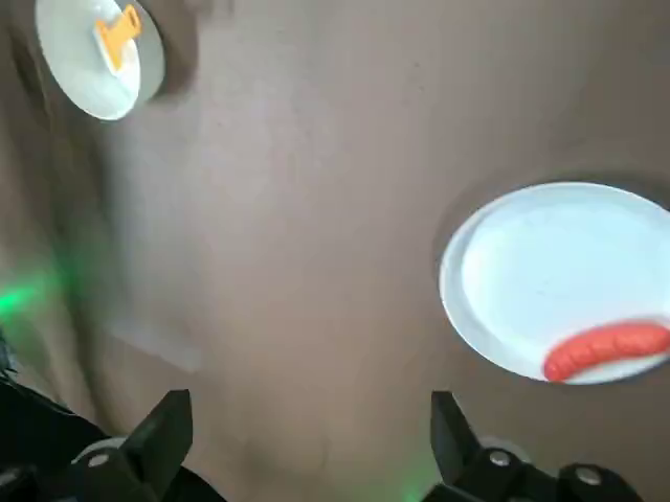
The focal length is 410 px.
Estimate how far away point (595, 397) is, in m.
0.367
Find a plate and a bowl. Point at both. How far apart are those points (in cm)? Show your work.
Plate: at (555, 273), depth ≈ 32.6 cm
Bowl: at (99, 63), depth ≈ 40.7 cm
Difference across the image ≈ 46.6 cm
Depth difference = 40.7 - 32.6 = 8.1 cm
Straight-line distance = √(difference across the image² + depth difference²) = √(46.6² + 8.1²) = 47.3 cm
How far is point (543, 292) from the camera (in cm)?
33.7
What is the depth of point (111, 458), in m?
0.096
